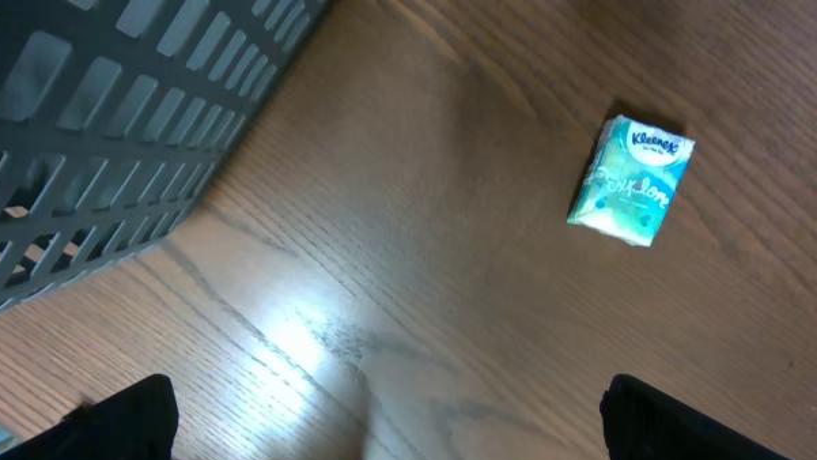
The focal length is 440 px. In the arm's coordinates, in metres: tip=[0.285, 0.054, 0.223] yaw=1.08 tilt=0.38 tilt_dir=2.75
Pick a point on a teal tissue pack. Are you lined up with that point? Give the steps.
Teal tissue pack: at (636, 169)
Going straight down, the gripper lands at: (396, 266)
Error right in the picture ~ 0.153 m
Error up in the picture ~ 0.069 m
Picture right, in the arm's axes = (cos(yaw), sin(yaw)) = (cos(1.08), sin(1.08)) = (0.471, 0.882)
Picture up, in the arm's axes = (-sin(yaw), cos(yaw)) = (-0.882, 0.471)
Move = error right * picture right + error up * picture up = 0.153 * (0.471, 0.882) + 0.069 * (-0.882, 0.471) = (0.011, 0.167) m
Target = tip + move = (0.285, 0.054) + (0.011, 0.167) = (0.296, 0.221) m
Length of the move = sqrt(0.011**2 + 0.167**2) = 0.167 m
Lined up (within 0.02 m)? 0.167 >= 0.02, so no
